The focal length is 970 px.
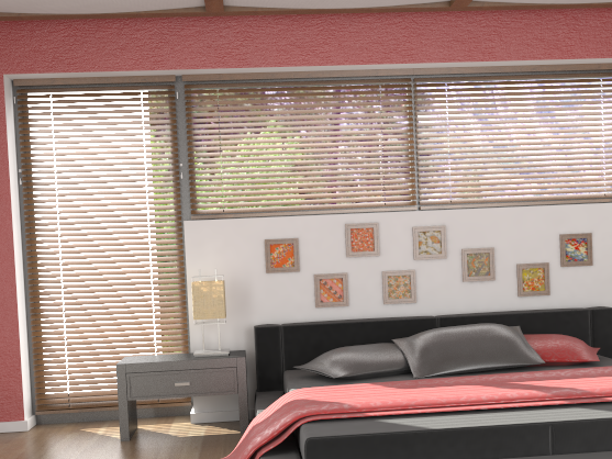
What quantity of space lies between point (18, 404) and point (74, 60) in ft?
6.75

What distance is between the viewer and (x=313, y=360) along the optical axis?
5202mm

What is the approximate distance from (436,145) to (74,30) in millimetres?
2293

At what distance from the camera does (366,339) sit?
5.64 metres

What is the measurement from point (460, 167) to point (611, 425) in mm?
2845

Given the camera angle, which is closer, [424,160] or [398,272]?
[398,272]

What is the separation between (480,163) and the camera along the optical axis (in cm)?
617

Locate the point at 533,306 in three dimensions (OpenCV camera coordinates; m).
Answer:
(1.39, 0.47, 5.89)

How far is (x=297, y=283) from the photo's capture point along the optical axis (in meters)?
5.81

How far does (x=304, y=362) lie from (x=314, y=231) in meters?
0.79

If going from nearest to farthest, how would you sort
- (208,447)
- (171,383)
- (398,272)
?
(208,447) < (171,383) < (398,272)

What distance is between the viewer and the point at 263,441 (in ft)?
12.6

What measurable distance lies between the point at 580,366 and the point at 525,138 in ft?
5.58

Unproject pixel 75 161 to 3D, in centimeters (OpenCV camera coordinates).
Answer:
(-141, -41, 609)

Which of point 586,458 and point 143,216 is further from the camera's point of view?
point 143,216

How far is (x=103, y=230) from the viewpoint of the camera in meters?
6.09

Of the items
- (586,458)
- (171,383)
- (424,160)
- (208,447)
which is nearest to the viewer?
(586,458)

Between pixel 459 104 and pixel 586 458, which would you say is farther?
pixel 459 104

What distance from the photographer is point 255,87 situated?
617 centimetres

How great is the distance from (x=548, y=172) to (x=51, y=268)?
10.5ft

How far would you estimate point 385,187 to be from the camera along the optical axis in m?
6.14

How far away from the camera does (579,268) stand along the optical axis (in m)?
5.92

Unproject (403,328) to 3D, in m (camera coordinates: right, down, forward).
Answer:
(0.57, 0.58, 5.65)
